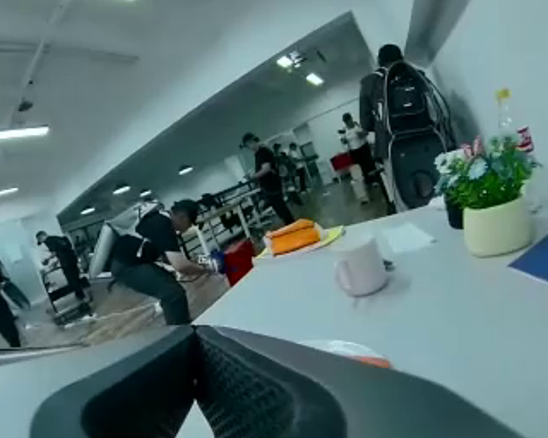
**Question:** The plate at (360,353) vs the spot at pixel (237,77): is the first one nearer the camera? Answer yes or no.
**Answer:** Yes

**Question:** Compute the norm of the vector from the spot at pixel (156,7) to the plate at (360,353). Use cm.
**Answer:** 343.6 centimetres

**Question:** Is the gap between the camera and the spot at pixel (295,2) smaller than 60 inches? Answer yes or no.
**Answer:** No

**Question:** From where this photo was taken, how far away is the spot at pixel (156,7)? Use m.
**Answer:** 2.164 metres

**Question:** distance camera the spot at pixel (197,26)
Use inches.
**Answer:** 97.4 inches

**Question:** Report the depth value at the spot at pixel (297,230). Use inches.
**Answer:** 30.7 inches

